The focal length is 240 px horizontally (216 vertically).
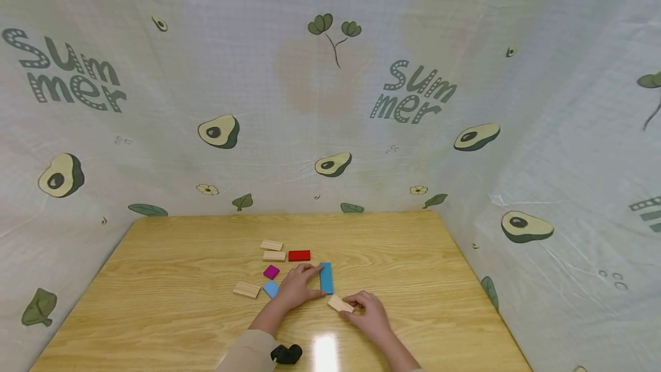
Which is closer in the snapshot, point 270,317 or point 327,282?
point 270,317

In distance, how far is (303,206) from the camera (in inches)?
30.18

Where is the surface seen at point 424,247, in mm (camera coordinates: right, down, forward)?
(294, 211, 731)

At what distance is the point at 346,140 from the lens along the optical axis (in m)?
0.558

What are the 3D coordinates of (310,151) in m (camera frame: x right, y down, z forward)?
(-0.046, -0.094, 0.582)

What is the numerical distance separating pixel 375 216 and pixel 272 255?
37.7cm

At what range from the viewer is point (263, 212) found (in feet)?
2.601

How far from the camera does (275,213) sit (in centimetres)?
80.0

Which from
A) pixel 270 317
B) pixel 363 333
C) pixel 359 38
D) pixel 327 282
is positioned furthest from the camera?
pixel 327 282

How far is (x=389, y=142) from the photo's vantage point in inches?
22.79

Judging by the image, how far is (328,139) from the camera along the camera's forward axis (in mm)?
551

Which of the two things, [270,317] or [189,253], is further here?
[189,253]

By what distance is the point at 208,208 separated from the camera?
2.428ft

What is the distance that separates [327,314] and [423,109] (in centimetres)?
56.8

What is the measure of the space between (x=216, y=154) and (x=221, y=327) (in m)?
0.430

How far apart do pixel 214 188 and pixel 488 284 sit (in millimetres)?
789

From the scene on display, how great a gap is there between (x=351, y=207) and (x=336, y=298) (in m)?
0.320

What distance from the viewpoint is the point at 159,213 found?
74.6 centimetres

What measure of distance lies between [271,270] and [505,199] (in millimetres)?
606

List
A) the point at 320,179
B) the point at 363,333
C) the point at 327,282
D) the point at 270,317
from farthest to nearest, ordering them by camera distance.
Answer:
the point at 320,179 > the point at 327,282 > the point at 363,333 > the point at 270,317

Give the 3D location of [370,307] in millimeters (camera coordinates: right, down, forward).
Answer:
(91, 295, 517)

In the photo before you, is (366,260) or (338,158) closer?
(338,158)

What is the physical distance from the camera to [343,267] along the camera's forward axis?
0.655m
